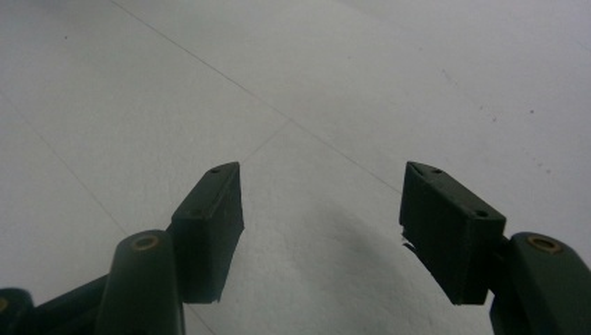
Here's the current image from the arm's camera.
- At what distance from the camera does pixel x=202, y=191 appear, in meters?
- 0.079 meters
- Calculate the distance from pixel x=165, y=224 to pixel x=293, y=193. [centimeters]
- 5.9 centimeters
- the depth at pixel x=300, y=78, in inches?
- 7.1 inches
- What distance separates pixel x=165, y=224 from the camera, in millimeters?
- 134 millimeters
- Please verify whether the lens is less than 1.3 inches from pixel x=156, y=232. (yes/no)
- No
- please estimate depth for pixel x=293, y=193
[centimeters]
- 14.2 centimeters
